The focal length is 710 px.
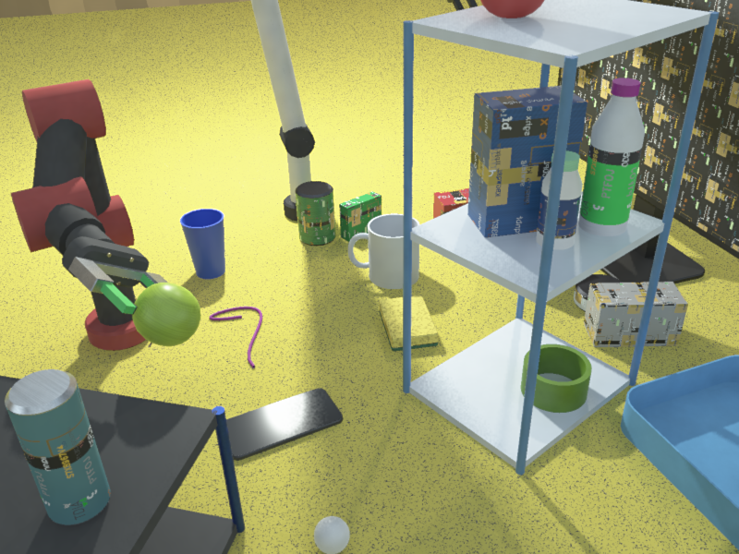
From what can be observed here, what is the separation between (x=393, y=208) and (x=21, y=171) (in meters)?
0.951

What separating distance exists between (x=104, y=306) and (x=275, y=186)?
628 millimetres

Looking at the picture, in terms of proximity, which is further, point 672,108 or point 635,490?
point 672,108

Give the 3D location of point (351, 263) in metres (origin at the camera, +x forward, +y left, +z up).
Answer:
(1.331, 0.034, 0.025)

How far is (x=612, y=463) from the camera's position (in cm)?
89.2

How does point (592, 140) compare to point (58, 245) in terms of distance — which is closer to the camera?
point (592, 140)

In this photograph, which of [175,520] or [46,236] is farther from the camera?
[46,236]

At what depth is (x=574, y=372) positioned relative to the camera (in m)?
1.004

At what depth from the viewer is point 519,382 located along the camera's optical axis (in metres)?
1.012

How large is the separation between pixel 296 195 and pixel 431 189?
38.0 centimetres

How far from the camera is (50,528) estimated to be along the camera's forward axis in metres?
0.604

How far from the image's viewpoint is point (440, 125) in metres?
1.965

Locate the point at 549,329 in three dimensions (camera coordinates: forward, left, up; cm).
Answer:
(113.9, -29.0, -8.4)

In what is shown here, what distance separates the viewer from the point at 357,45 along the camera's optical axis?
275.3 cm

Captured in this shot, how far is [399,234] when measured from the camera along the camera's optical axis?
1.292 m

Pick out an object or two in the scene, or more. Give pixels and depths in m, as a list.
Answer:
- bottle (612, 162): 0.808 m
- box (358, 214): 1.388 m
- can (59, 445): 0.557 m

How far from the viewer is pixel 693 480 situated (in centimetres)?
82.5

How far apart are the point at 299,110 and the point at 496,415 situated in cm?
73.6
